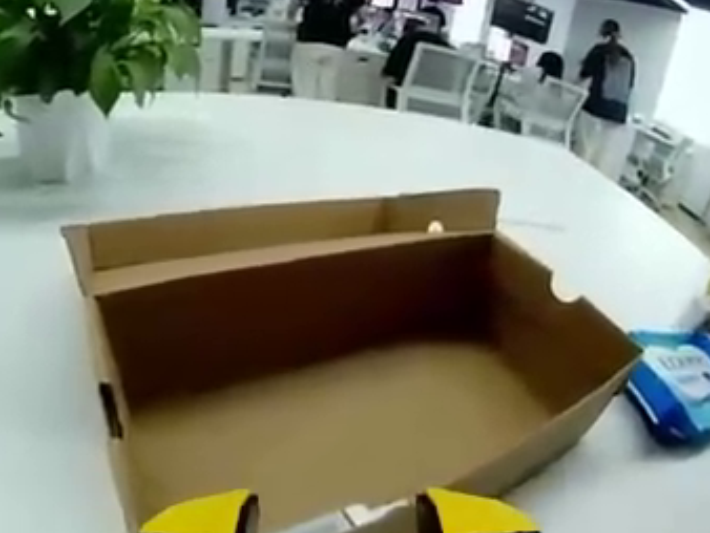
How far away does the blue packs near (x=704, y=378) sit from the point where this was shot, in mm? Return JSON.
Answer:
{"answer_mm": 310}
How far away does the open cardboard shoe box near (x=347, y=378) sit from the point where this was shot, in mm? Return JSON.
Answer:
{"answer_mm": 299}
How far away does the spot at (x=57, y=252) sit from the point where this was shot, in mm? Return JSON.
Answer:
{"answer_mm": 362}
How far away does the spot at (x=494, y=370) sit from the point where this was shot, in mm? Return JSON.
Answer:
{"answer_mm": 331}
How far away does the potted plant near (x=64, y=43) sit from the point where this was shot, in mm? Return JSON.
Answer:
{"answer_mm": 362}
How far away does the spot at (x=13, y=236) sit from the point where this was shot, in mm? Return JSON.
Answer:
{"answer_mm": 372}
